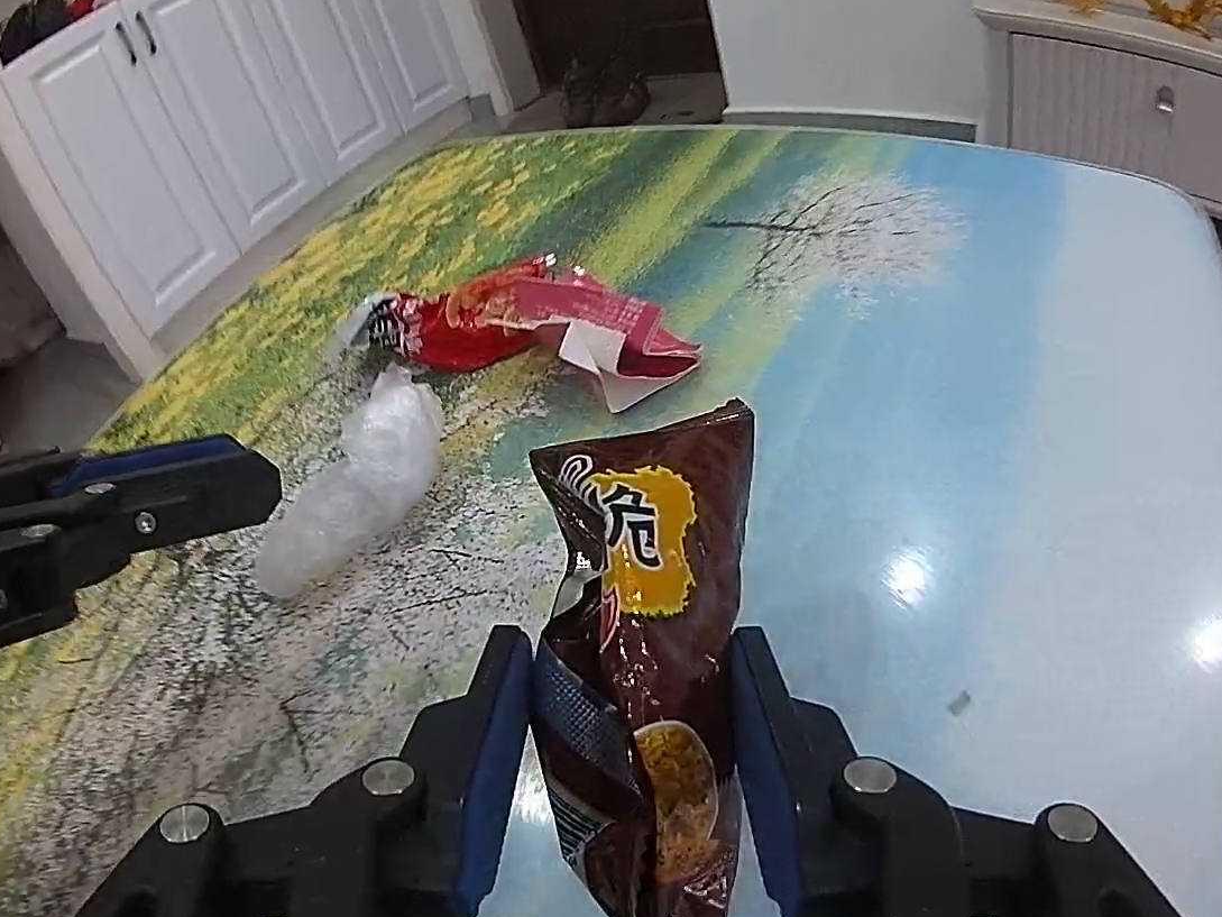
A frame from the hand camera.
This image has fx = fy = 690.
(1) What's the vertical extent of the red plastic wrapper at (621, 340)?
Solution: 3.4 cm
